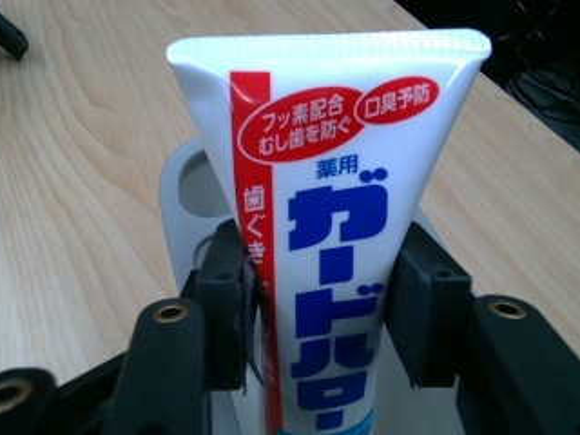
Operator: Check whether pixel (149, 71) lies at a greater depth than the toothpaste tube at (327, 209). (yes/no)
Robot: Yes.
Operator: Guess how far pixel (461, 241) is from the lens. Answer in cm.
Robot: 26.9
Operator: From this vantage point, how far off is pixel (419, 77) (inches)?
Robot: 2.5
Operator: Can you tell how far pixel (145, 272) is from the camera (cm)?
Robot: 22.3
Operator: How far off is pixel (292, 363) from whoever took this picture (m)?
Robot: 0.086
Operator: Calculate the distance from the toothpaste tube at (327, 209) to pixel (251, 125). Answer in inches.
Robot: 0.8
